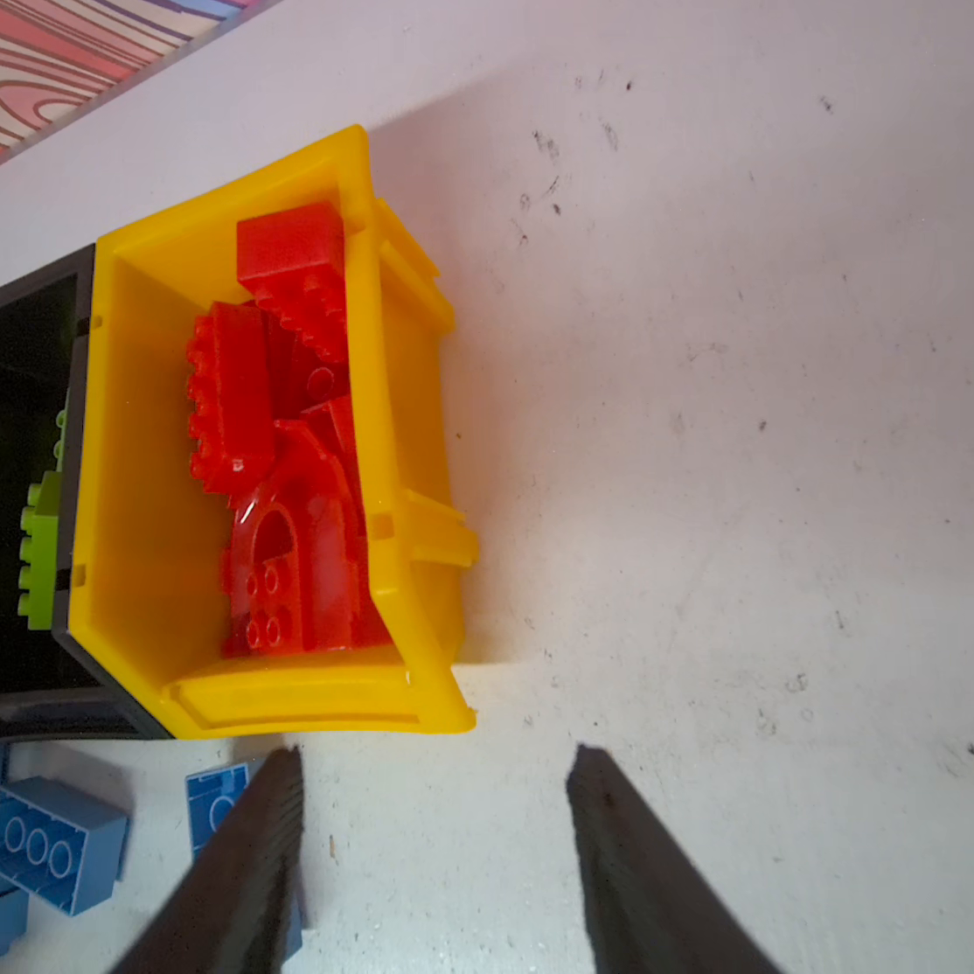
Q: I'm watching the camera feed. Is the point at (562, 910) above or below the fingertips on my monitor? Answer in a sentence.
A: In the photo, the point at (562, 910) is below the fingertips.
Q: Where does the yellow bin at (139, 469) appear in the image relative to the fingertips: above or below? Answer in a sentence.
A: The yellow bin at (139, 469) appears above the fingertips in the image.
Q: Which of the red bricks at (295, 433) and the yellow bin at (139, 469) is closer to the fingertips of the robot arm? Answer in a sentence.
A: Of the red bricks at (295, 433) and the yellow bin at (139, 469), the one with less distance to the fingertips is the red bricks.
